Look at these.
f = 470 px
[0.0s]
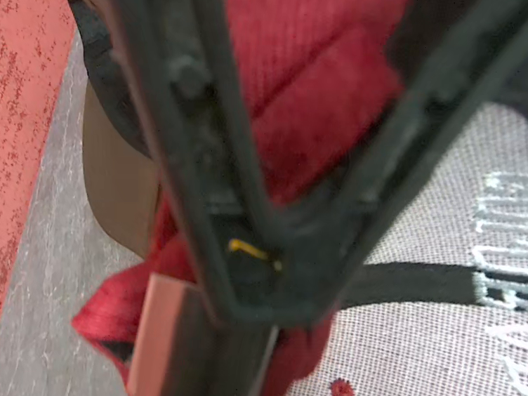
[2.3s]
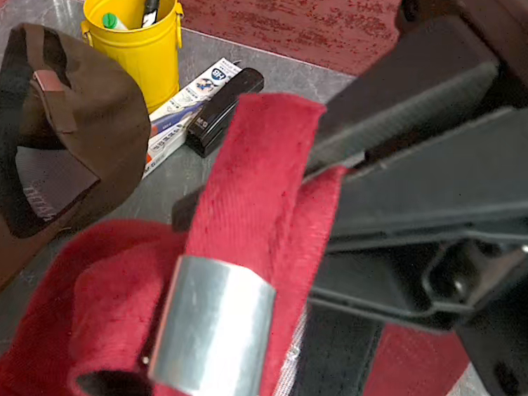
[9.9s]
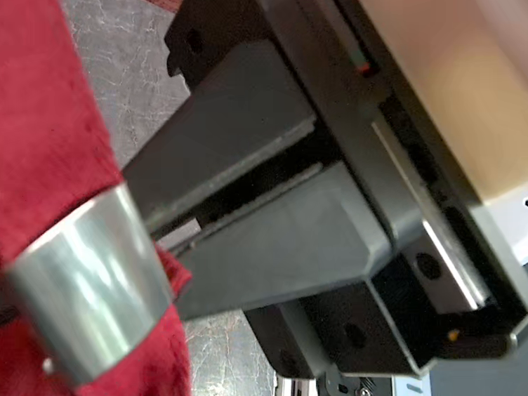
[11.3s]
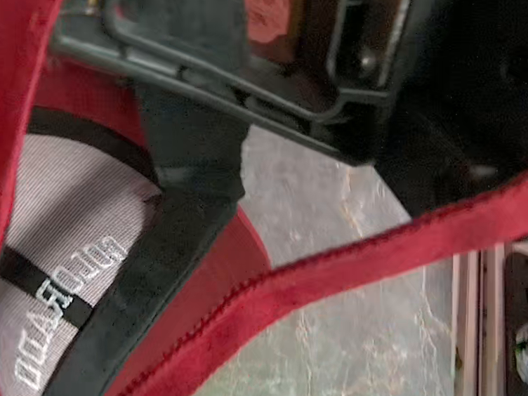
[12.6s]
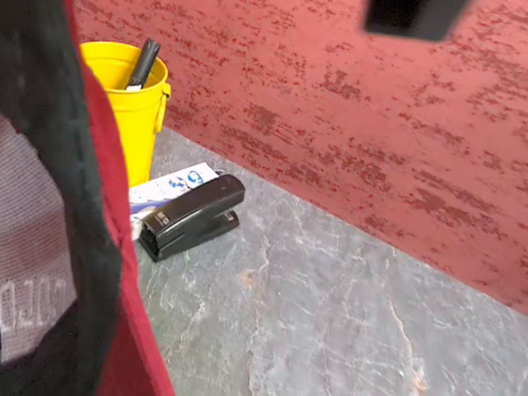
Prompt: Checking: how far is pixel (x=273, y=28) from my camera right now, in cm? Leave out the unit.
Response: 52.7

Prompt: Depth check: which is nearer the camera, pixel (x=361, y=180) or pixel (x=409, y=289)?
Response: pixel (x=409, y=289)

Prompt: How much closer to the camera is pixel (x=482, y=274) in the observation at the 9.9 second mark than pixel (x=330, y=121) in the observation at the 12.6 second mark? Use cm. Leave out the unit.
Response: 43.1

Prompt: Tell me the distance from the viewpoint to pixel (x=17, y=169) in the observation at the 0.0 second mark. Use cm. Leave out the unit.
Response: 51.5

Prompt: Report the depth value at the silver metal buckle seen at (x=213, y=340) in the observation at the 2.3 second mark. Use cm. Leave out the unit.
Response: 7.7

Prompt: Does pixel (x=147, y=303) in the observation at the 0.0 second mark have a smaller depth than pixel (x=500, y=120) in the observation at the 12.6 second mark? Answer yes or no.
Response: yes

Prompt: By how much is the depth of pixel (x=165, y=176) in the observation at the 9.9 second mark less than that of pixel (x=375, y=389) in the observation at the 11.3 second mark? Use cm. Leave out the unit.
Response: 31.4

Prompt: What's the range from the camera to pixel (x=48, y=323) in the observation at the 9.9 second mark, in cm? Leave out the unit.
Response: 6.3

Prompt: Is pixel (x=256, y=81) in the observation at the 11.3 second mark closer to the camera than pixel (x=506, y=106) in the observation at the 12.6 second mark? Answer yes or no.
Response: yes

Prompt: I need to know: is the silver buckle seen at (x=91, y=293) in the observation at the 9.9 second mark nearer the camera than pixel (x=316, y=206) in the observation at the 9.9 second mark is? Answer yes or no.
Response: yes

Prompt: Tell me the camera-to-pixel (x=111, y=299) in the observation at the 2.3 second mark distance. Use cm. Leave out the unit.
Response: 8.6

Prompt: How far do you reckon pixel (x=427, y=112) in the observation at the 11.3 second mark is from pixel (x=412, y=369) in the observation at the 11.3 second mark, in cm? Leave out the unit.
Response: 35.5

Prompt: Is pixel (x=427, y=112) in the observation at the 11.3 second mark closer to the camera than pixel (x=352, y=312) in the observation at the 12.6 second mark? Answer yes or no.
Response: yes

